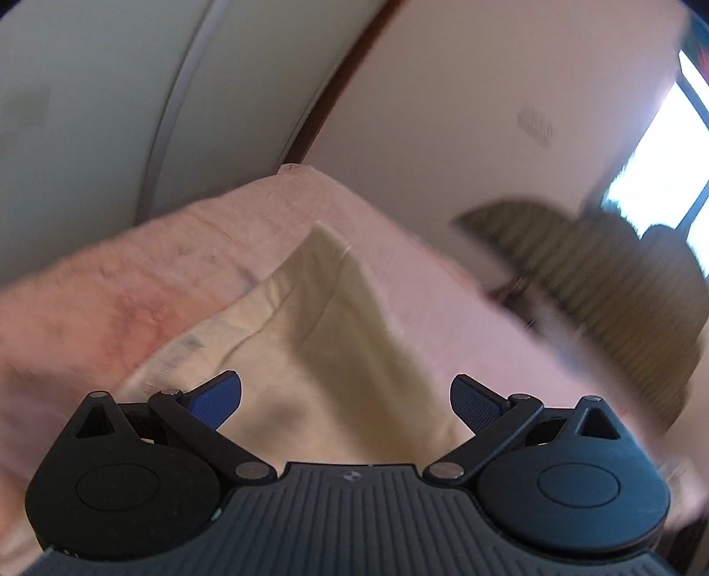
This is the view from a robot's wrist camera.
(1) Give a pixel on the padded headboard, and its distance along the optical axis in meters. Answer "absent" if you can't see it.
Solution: (598, 284), 1.184 metres
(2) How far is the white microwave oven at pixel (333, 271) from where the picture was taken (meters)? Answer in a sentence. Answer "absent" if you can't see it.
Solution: absent
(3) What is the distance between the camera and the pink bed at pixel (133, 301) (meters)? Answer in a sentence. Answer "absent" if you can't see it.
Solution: The pink bed at pixel (133, 301) sits about 0.203 metres away.
